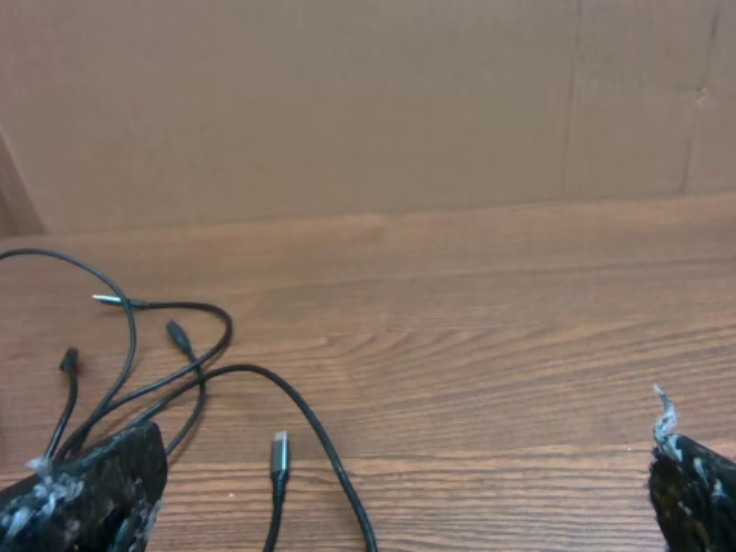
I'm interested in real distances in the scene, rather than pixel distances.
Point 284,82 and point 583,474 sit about nineteen inches from each other.
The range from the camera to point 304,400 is thirteen inches.
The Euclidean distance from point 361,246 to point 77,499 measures nineteen inches.
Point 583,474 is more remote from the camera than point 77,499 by eight inches.
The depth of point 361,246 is twenty-two inches.
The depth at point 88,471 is three inches.
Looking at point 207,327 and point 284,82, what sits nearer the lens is point 207,327.
